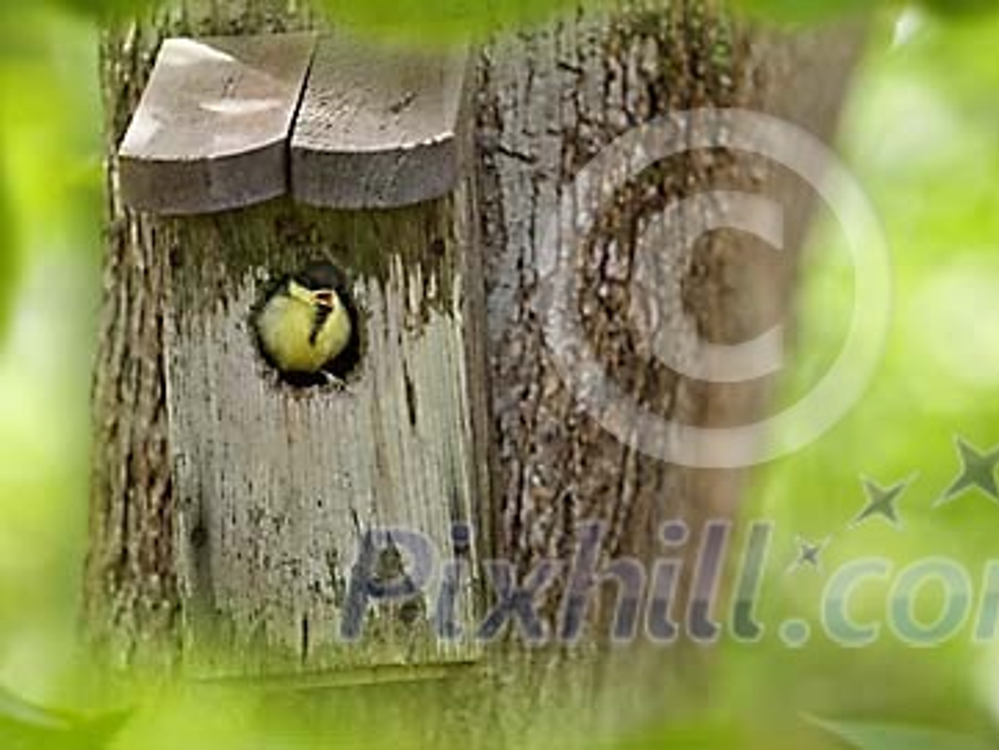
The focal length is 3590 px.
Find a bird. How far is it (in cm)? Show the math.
Location: (308, 325)
Edge pixels: (297, 383), (319, 264)
Size in the image = sqrt((319 - 297)**2 + (383 - 264)**2) = 121 px
Physical size ~ 4.6 cm
Distance from the camera = focal length * physical size / size in the image = 3590 * 4.6 / 121 = 136.5 cm
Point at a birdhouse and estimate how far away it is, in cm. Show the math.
Location: (374, 372)
Edge pixels: (297, 34), (330, 671)
Size in the image = sqrt((330 - 297)**2 + (671 - 34)**2) = 638 px
Physical size ~ 24.6 cm
Distance from the camera = focal length * physical size / size in the image = 3590 * 24.6 / 638 = 138.4 cm
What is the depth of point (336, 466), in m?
1.40
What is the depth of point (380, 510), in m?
1.40
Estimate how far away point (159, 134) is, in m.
1.35
